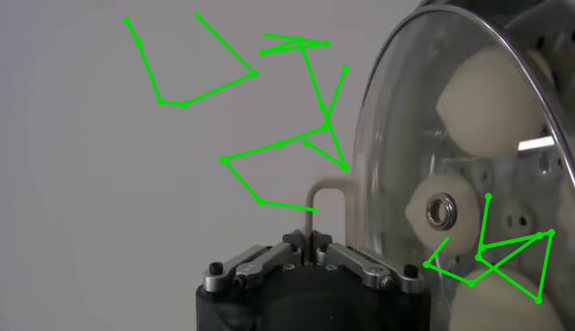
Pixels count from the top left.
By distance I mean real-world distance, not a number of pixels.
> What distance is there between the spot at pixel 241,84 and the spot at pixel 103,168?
269 mm.
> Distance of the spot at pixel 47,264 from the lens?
462 mm.
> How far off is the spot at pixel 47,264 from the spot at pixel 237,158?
342 mm.
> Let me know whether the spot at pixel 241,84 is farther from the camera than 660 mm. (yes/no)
No.
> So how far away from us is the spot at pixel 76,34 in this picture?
495 mm.
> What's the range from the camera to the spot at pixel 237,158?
506 mm.
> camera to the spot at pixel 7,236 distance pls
457 mm.
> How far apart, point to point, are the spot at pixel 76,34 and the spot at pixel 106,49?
54 mm.
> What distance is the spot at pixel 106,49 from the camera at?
498 mm.
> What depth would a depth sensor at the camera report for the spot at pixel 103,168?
480 mm.
